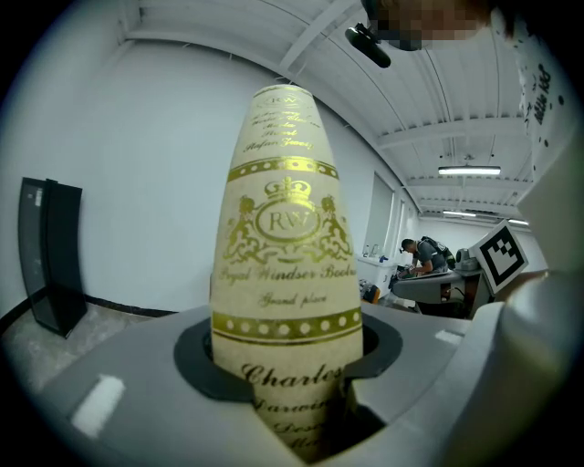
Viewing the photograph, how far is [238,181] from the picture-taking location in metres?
0.072

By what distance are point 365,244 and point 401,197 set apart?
2234 millimetres

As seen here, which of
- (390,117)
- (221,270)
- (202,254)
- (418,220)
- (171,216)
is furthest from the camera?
(418,220)

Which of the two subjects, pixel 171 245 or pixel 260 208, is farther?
pixel 171 245

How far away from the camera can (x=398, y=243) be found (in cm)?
331.8

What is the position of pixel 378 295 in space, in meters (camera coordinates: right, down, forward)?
(0.992, 0.751, 1.342)

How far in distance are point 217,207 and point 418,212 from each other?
6.033 meters

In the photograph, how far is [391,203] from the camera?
2.964 metres

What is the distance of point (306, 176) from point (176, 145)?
133.0 centimetres

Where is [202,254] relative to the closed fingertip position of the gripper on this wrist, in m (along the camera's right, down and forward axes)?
(-0.742, 0.139, 0.900)

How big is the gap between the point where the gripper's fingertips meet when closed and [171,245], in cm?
121.7

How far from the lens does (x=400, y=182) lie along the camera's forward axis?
301.1 centimetres

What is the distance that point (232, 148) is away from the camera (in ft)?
3.390

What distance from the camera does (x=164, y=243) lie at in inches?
33.20

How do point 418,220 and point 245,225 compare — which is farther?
point 418,220

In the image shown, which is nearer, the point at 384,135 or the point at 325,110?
the point at 325,110

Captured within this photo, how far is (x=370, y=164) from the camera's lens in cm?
213.7

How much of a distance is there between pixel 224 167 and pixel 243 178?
1204 millimetres

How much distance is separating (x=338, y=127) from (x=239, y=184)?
223.9cm

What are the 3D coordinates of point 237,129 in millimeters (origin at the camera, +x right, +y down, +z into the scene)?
(-482, -903, 1027)

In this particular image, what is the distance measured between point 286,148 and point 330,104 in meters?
2.097

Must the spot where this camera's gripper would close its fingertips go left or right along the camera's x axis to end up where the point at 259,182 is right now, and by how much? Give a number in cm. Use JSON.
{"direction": "left", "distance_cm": 2.4}

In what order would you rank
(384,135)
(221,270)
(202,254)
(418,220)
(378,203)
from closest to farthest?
(221,270) → (202,254) → (384,135) → (378,203) → (418,220)

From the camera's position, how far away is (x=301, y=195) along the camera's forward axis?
0.066m

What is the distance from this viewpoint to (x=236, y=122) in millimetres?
1009

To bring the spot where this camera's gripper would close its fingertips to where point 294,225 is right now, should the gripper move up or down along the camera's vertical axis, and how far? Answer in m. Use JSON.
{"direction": "up", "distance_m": 0.056}

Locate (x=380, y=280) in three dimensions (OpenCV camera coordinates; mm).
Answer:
(1315, 744, 1783)
